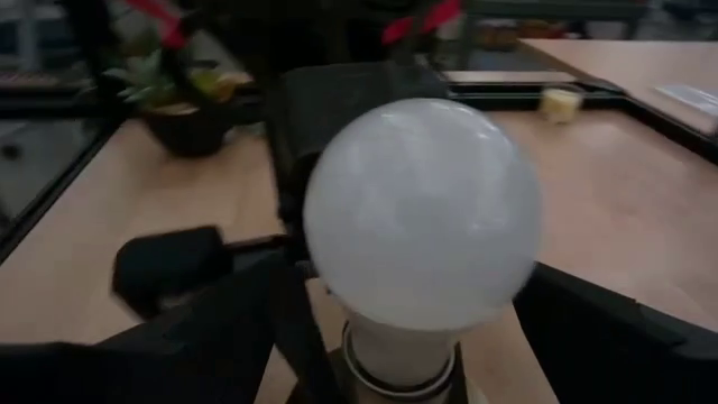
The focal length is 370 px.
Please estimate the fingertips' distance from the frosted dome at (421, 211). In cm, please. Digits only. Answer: 4.0
